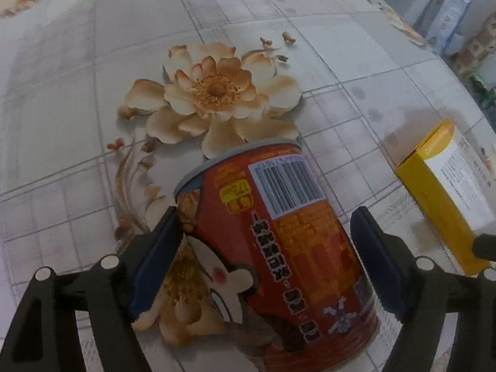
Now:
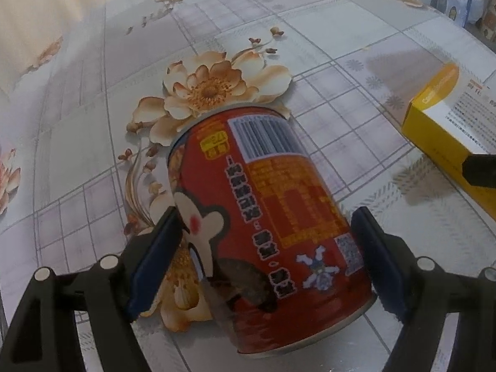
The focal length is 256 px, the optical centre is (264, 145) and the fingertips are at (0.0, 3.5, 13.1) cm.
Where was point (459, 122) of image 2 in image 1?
[450, 177]
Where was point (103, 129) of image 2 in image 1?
[89, 107]
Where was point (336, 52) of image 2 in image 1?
[343, 76]
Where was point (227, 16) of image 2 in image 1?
[237, 6]
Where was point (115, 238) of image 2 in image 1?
[103, 243]
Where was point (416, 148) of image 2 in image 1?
[404, 186]
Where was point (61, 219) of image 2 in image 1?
[35, 210]
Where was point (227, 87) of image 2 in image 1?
[236, 89]
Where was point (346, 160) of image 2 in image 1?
[346, 188]
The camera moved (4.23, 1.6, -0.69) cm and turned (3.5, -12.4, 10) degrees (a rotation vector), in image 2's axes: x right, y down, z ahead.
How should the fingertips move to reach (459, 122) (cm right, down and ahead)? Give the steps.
Same point in image 1: (450, 177)
Lens distortion: too large to triangulate
Estimated depth ≈ 12.6 cm
Right of the camera ≈ 12.3 cm
Down from the camera ≈ -1.4 cm
From the fingertips = (right, down, depth) - fingertips = (12.3, -1.4, 12.6) - (0.0, 3.5, 13.1) = (12.3, -4.9, -0.5) cm
Would closing now pinch that exact spot? no
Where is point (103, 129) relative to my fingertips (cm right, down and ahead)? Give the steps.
Same point in image 1: (89, 107)
Lens distortion: significant, but it mostly cancels in the depth
Without the rotation = (89, 107) rotated by (-3.5, 12.4, -10) degrees = (159, 149)
Disparity in x = 159 - 103 = 56 px
Pixels from centre = 159 - 264 = -105 px
Depth = (focal length * move right - pixels from centre * move ahead) / disparity = (256 * 4.23 - (-105) * (-0.69)) / 56 = (1082.88 - 72.45) / 56 = 1010.43 / 56 = 18.0 cm
Right of the camera ≈ -13.2 cm
Down from the camera ≈ -1.3 cm
From the fingertips = (right, down, depth) - fingertips = (-13.2, -1.3, 18.0) - (0.0, 3.5, 13.1) = (-13.2, -4.8, 4.9) cm
Would closing now pinch that exact spot? no
